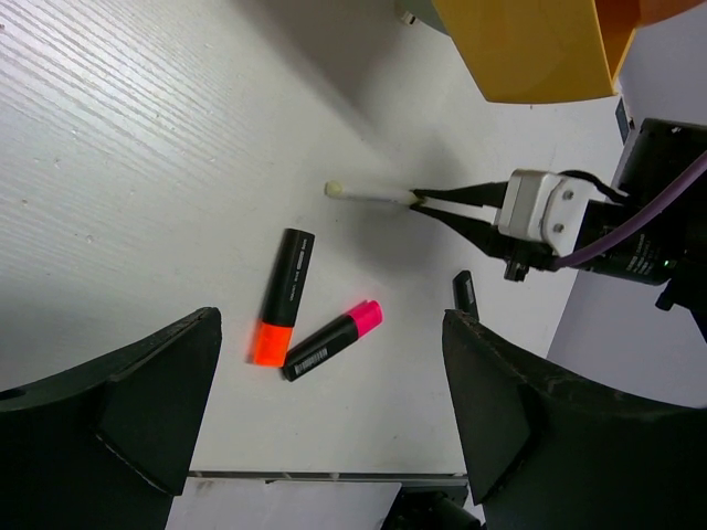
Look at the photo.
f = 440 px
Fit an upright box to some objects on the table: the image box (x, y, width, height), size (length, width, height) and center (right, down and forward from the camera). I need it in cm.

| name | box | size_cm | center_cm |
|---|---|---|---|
| orange and black highlighter | [253, 229, 62, 139] | [10.4, 2.1, 1.6] | [-5.5, 2.5, 32.6] |
| small black object | [262, 229, 53, 99] | [7.3, 2.1, 1.6] | [-5.0, 0.9, 32.6] |

